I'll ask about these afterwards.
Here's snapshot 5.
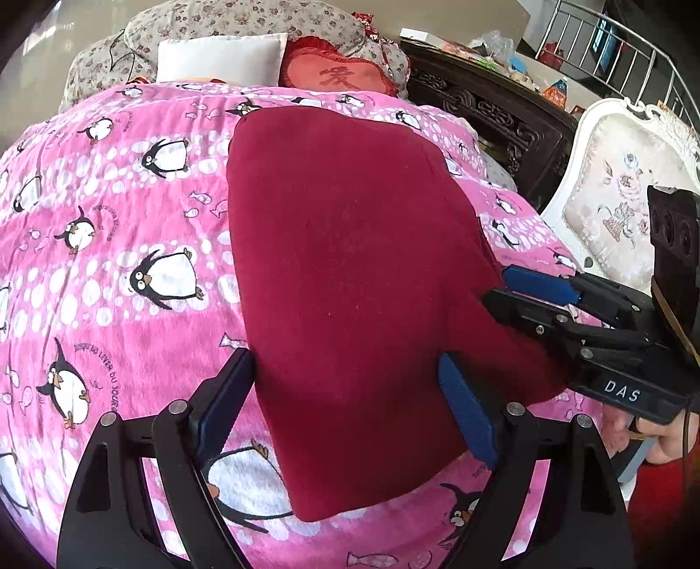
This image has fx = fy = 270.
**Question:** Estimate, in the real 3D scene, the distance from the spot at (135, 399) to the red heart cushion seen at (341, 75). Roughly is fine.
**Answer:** 92cm

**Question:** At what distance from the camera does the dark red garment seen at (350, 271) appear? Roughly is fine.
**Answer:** 12cm

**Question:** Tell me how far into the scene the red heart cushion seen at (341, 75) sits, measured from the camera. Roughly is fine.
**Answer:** 66cm

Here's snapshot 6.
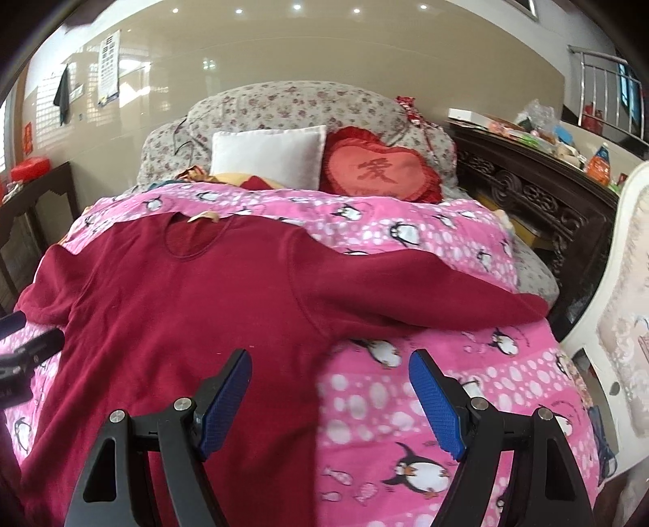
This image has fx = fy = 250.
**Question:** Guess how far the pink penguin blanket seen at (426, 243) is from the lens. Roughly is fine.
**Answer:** 37cm

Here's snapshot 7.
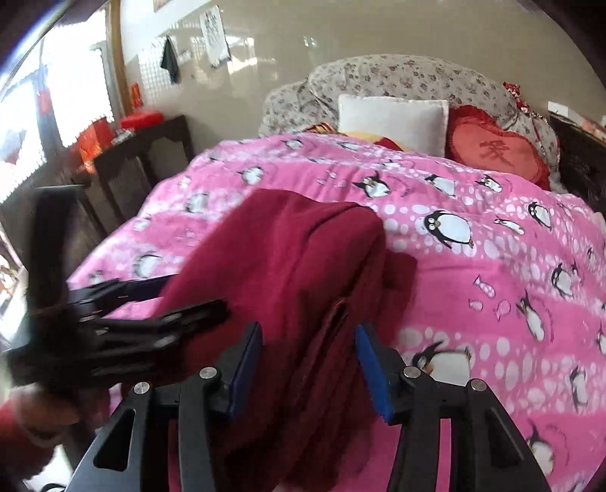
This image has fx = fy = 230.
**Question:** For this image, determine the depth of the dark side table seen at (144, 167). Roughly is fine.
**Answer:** 189cm

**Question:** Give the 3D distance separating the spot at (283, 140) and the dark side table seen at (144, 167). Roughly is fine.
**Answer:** 236cm

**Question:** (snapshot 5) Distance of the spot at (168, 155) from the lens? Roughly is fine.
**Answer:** 20cm

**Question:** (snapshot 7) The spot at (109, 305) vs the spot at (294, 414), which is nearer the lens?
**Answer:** the spot at (294, 414)

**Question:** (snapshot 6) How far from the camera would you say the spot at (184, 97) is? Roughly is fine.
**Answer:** 81cm

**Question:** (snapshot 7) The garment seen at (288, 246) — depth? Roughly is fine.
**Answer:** 17cm

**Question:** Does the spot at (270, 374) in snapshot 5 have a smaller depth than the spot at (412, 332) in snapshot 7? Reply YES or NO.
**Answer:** YES

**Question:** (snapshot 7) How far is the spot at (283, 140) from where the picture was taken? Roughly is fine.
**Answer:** 42cm

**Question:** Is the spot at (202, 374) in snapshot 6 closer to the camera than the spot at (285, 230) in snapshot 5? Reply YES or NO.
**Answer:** NO

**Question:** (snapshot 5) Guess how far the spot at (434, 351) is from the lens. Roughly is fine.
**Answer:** 11cm

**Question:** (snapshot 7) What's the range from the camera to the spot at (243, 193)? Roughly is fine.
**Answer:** 33cm

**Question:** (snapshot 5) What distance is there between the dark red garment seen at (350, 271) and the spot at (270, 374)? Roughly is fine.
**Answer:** 6cm

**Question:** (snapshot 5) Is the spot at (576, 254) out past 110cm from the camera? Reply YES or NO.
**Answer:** NO

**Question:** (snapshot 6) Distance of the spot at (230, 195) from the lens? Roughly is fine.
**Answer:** 48cm

